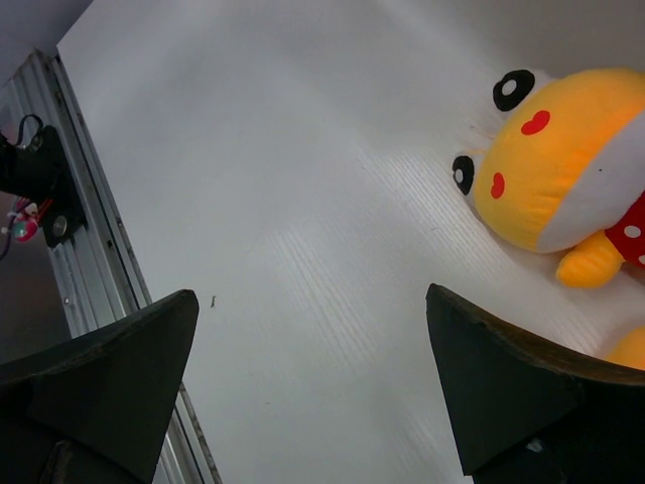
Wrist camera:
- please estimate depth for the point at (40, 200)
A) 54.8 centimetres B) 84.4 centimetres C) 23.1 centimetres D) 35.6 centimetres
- A
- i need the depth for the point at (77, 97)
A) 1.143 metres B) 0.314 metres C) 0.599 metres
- C
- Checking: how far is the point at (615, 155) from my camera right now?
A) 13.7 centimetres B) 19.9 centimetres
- B
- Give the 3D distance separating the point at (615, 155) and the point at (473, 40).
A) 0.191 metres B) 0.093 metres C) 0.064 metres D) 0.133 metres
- A
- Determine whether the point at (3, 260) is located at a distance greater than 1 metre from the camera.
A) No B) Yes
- A
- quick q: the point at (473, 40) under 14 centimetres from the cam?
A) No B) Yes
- A
